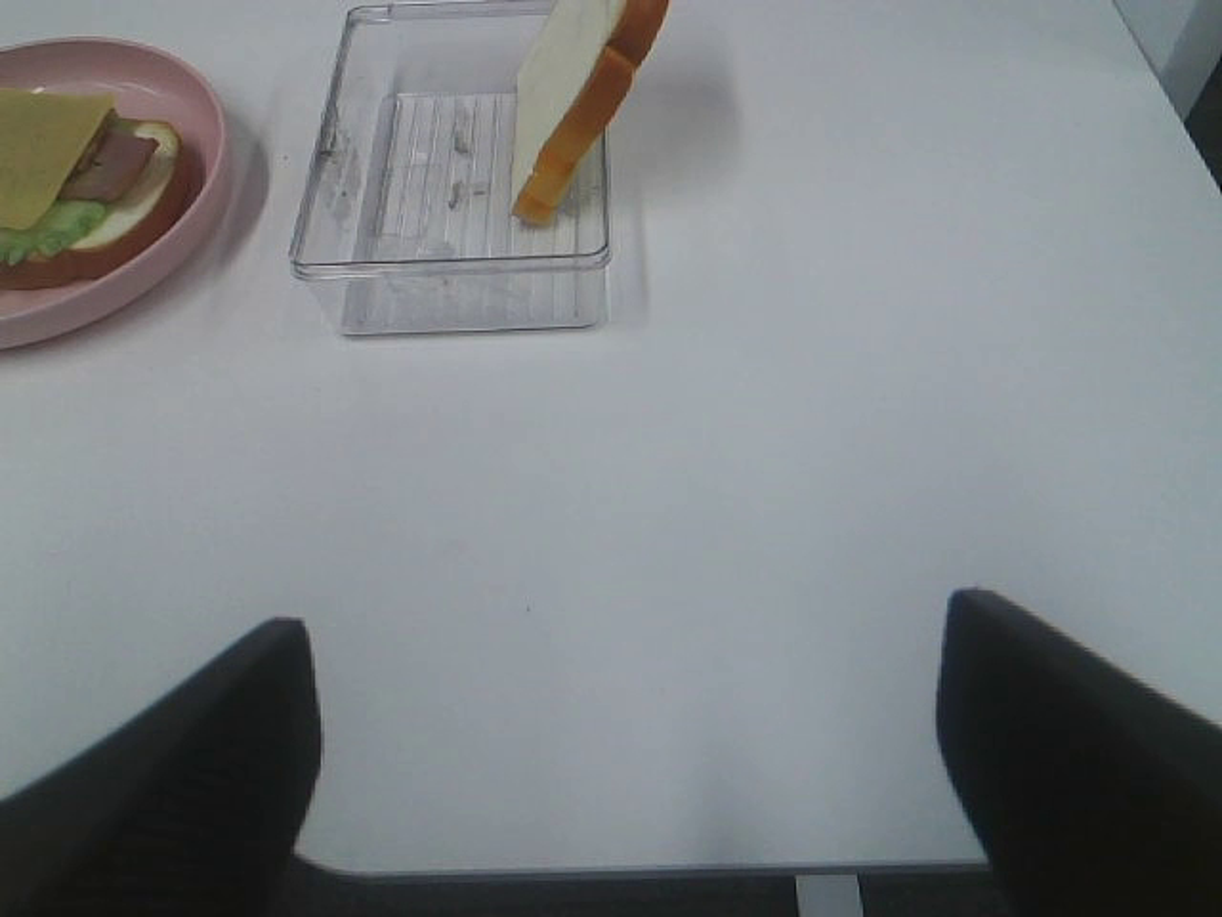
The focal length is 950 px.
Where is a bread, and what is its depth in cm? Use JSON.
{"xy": [149, 209], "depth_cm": 44.8}
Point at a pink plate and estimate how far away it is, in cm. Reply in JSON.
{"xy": [155, 86], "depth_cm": 51.2}
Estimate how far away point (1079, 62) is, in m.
0.530
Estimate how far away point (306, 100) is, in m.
0.531
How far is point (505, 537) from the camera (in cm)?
37.3
